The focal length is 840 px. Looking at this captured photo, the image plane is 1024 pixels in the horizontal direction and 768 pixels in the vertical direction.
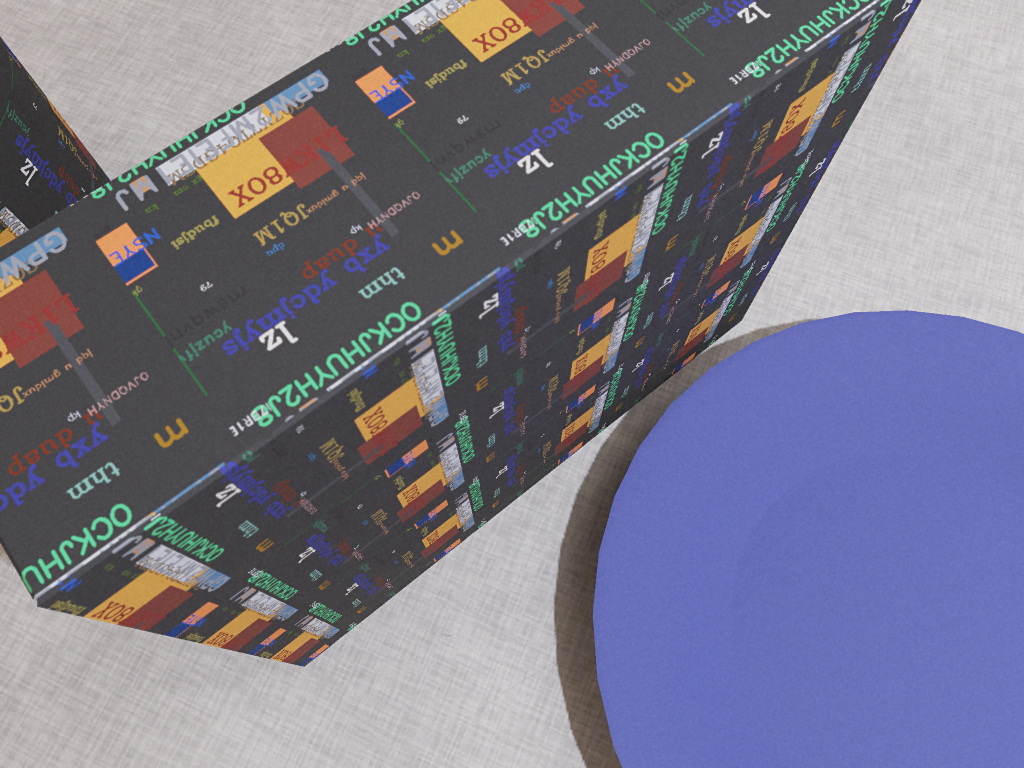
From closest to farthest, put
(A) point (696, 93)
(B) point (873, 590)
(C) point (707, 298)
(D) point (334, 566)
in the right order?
(A) point (696, 93)
(D) point (334, 566)
(C) point (707, 298)
(B) point (873, 590)

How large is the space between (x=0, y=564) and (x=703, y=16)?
0.928 feet

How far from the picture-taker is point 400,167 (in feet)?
0.494

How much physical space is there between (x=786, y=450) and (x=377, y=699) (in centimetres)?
16.2

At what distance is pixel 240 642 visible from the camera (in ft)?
0.679

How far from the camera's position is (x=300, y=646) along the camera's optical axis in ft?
0.825

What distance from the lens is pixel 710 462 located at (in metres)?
0.287

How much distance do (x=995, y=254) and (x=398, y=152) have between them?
0.912 ft

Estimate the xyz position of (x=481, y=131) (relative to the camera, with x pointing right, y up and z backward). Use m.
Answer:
(-0.006, 0.046, -0.153)

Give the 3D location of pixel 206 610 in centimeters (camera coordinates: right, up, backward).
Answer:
(-6.3, -4.7, -17.3)

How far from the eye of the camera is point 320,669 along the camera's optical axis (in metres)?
0.277

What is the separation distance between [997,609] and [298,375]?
253mm

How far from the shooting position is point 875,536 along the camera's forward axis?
28.8 centimetres

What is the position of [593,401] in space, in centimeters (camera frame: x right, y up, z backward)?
(2.5, -0.5, -26.0)

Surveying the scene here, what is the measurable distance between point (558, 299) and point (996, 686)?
0.210 metres

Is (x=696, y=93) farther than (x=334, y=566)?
No

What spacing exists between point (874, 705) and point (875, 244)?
174 mm

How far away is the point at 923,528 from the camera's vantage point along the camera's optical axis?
0.289 metres

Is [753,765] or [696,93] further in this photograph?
[753,765]

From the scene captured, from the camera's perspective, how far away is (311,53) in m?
0.372

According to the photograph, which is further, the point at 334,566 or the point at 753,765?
the point at 753,765

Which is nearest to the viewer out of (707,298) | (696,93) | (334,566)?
(696,93)

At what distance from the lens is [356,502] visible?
7.24 inches
